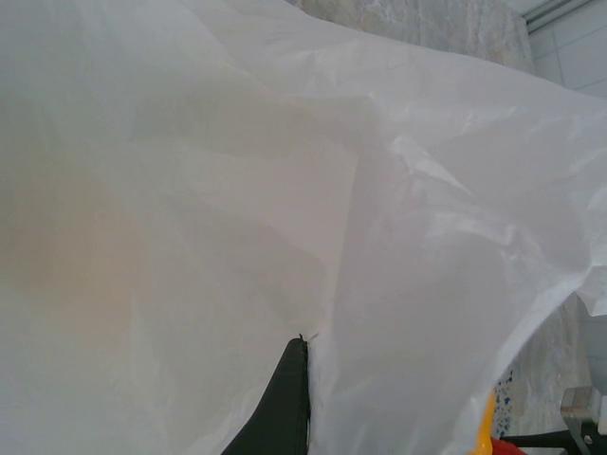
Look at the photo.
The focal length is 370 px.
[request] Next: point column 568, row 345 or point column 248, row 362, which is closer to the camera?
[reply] point column 248, row 362
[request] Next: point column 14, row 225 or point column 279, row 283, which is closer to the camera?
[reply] point column 14, row 225
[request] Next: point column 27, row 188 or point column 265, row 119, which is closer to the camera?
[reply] point column 27, row 188
